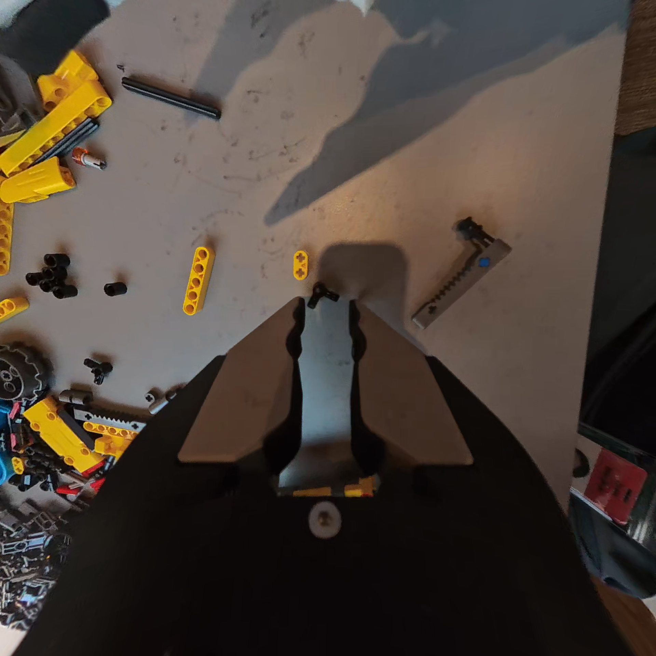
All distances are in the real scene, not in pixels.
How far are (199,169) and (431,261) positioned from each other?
131 mm

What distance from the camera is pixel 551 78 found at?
12.1 cm

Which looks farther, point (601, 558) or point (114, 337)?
point (601, 558)

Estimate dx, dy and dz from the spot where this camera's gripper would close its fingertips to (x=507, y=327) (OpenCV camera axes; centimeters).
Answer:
(10.1, 1.5, 0.2)

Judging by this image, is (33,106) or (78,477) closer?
(33,106)

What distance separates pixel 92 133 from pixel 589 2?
9.13 inches

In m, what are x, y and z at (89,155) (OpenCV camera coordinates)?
(-0.122, -0.088, 0.140)

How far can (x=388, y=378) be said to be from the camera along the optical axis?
0.280 feet

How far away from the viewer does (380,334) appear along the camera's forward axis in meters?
0.105

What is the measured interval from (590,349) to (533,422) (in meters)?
0.152

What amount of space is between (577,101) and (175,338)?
238mm

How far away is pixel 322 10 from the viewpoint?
12.0 centimetres

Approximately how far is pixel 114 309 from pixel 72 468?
13.1cm

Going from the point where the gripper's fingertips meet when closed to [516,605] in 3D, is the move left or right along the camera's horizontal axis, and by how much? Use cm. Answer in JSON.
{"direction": "right", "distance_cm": 2.8}

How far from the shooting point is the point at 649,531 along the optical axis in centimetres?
21.2

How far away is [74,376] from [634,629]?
122.3 centimetres

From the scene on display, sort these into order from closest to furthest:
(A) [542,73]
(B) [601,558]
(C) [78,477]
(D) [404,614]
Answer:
1. (D) [404,614]
2. (A) [542,73]
3. (C) [78,477]
4. (B) [601,558]

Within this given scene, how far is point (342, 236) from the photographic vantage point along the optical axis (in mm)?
147

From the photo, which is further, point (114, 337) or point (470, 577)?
point (114, 337)

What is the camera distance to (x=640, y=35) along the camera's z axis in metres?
0.619

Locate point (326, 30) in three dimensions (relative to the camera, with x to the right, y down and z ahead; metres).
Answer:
(-0.001, -0.132, 0.122)

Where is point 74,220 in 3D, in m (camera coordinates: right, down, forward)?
(-0.142, -0.060, 0.155)

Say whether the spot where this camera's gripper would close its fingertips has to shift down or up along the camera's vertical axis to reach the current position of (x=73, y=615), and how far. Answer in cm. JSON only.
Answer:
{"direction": "down", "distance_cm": 5.9}

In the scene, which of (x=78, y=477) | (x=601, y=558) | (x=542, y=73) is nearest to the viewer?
(x=542, y=73)

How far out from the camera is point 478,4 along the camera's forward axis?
116 mm

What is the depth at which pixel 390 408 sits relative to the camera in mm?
76

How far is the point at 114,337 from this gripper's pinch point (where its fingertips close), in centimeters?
13.8
